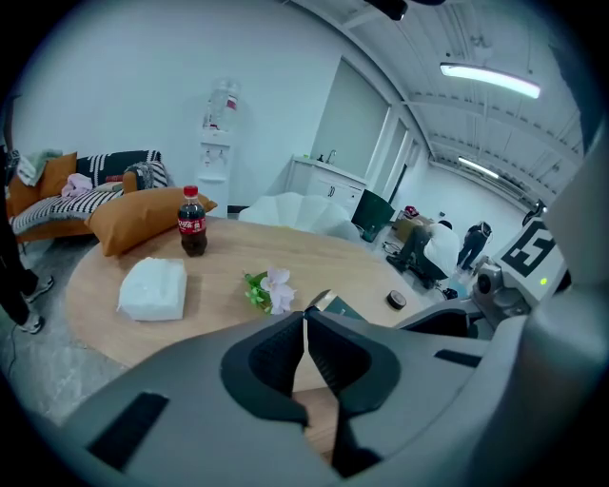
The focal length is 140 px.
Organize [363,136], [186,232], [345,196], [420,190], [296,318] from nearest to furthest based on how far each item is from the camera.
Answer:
[296,318], [186,232], [345,196], [363,136], [420,190]

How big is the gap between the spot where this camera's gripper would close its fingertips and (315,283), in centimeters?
23.3

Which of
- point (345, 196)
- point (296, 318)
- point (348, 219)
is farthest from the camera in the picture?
point (345, 196)

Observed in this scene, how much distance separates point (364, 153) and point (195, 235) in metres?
2.885

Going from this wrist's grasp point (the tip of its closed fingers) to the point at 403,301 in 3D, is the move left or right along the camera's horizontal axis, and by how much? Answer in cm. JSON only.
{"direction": "right", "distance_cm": 26.3}

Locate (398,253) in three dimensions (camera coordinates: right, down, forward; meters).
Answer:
(1.376, 0.143, 1.899)

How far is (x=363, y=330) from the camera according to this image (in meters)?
0.067

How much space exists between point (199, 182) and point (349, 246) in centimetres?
123.9

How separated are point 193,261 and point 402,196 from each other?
4751mm

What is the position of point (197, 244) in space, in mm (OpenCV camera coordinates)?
(-239, 3, 279)

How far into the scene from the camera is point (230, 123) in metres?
0.913

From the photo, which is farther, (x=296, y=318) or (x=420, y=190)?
(x=420, y=190)

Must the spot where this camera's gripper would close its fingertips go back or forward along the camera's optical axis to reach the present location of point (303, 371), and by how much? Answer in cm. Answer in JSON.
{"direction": "forward", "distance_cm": 5.7}

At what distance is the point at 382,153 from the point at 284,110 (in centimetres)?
206.3

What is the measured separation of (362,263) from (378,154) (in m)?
2.888

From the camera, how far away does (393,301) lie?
13.04 inches

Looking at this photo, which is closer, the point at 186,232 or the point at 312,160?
the point at 186,232

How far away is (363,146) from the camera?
2.130 metres

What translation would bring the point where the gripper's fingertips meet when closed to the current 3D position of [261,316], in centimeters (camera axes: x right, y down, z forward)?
(-8.3, 7.2, 11.8)

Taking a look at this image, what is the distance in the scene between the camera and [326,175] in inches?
56.22

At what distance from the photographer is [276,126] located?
128.7cm

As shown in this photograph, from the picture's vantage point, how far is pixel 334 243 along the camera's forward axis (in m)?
0.563

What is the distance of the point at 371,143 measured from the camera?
2.186 metres

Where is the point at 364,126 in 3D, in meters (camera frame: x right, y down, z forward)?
(1.007, -1.973, 1.904)

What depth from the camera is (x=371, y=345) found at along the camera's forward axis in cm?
5.6

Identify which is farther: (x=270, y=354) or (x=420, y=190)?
(x=420, y=190)

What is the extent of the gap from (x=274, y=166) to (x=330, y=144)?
3.097 ft
